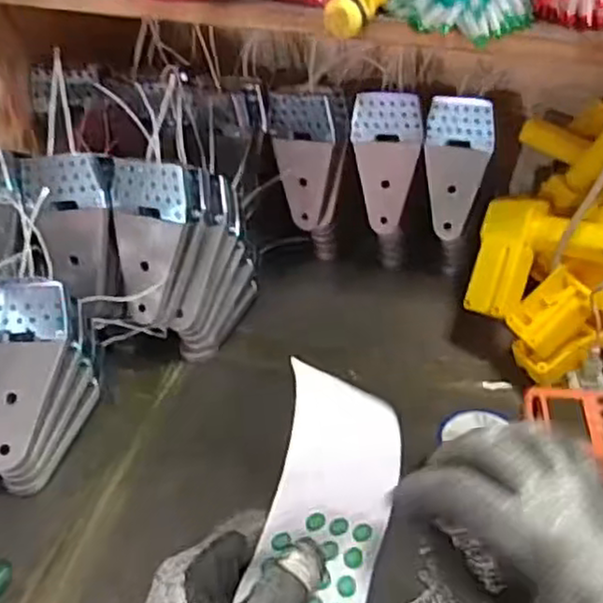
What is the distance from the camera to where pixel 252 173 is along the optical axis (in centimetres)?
69.6

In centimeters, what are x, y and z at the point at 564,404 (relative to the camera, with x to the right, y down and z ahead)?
(20.6, 7.9, 52.9)

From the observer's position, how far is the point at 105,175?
0.596 meters

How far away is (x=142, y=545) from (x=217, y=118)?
0.368 metres

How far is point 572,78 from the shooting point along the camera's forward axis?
72.0 cm

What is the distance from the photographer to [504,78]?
749 mm

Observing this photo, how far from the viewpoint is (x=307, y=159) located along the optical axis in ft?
2.224

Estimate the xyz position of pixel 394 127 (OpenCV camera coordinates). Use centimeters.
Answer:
(9.4, -17.3, 68.0)

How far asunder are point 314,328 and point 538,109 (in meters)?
0.356

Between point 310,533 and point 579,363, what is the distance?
35.7 cm

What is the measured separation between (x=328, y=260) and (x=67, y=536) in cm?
39.6

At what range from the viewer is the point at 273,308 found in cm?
74.9

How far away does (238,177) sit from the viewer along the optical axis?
26.25 inches

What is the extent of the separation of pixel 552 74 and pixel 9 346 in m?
0.589

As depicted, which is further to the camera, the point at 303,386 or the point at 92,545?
the point at 92,545

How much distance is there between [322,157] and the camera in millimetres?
671

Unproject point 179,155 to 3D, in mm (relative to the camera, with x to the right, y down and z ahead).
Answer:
(-102, -127, 612)

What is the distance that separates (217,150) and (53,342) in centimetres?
23.4

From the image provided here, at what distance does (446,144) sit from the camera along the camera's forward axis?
26.69 inches
